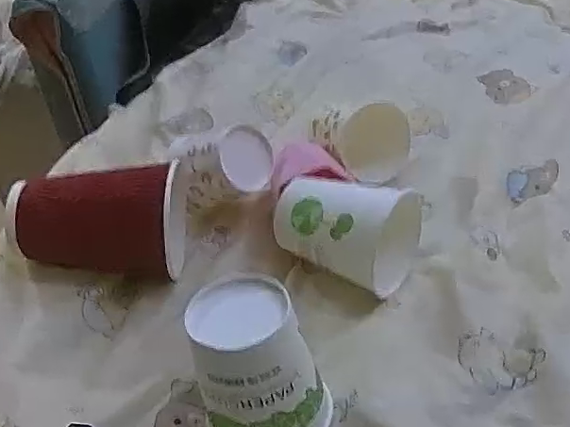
<question>The location of the pink cup seen at x=296, y=159: how do I move the dark red ribbed cup seen at x=118, y=220 there, using the camera's left/right, up/down and forward/back? I need it in cm. Count left and up and forward as positive.</question>
<answer>-11.8, 4.8, 5.5</answer>
<question>The direction from the pink cup seen at x=296, y=159 to the white-and-green cup seen at x=359, y=232 in the image: down or up?</question>
<answer>down</answer>
<question>To end up at the dark red ribbed cup seen at x=118, y=220, should the white-and-green cup seen at x=359, y=232 be nudged left or right?</question>
<answer>left</answer>
<question>Is the 4 cm finger gap too small to fit the white-and-green cup seen at x=359, y=232?</question>
<answer>Yes</answer>
